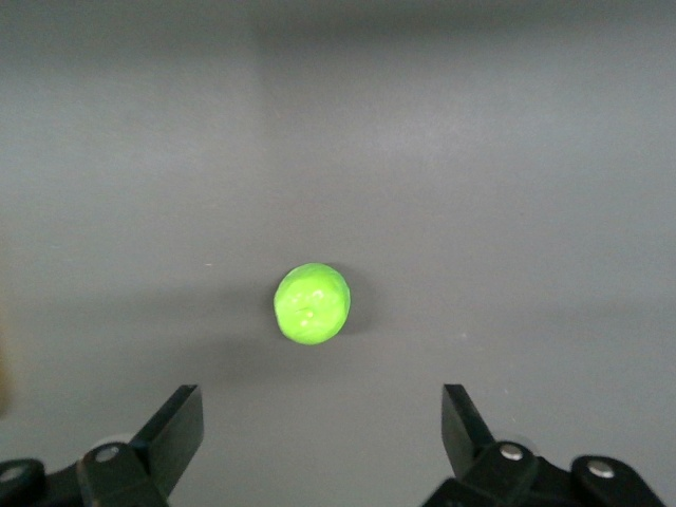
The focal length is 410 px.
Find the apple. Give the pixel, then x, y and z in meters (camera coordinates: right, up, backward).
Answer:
(312, 304), at (-0.026, -0.045, -0.368)

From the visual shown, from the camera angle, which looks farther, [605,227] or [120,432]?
[120,432]

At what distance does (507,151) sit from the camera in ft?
1.366

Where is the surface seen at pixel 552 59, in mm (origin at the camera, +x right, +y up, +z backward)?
(210, 194, -401)

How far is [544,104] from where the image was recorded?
0.408 metres

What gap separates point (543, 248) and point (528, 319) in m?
0.080

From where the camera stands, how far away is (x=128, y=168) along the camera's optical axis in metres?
0.415

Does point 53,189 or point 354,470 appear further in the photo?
point 354,470

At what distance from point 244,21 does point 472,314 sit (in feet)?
1.244

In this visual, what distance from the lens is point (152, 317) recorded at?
44.3 cm

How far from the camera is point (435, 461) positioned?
0.478 metres

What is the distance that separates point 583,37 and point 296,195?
1.063ft

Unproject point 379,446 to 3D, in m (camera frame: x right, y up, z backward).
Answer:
(0.045, -0.222, -0.473)

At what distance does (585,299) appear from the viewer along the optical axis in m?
0.445

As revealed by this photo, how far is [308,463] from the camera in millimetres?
476

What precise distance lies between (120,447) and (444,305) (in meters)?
0.376

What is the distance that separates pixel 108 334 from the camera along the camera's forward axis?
0.446 metres
